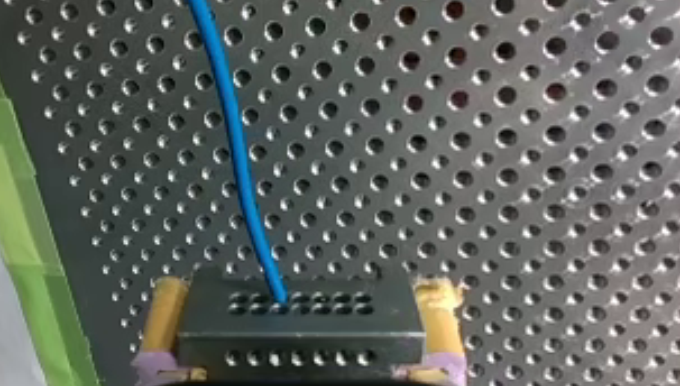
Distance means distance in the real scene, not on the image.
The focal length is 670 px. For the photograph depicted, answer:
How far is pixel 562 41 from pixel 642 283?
13.1cm

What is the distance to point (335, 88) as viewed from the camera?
318 millimetres

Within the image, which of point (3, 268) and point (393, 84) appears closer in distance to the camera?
point (393, 84)

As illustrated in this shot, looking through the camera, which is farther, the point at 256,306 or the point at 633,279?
the point at 633,279

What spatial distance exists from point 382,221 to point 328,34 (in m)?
0.10

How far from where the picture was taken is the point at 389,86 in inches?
12.46

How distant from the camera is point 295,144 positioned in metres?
0.34

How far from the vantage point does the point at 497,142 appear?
31.8 centimetres

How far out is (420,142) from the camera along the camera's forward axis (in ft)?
1.08

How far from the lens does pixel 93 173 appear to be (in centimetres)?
36.5

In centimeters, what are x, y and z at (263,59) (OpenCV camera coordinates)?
(-3.6, -6.3, 31.7)

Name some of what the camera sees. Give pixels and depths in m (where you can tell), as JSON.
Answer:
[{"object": "thin blue cable", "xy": [230, 120]}, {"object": "perforated metal counter", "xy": [544, 142], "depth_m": 0.314}, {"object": "connector", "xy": [299, 328], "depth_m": 0.108}]

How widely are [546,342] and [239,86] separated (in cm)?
21.0

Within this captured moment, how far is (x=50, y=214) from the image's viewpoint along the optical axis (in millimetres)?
384

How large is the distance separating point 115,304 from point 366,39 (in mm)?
229

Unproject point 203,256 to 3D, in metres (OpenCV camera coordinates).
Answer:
(-0.078, 0.036, 0.379)

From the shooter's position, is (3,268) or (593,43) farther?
(3,268)

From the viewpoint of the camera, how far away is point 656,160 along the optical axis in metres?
0.31
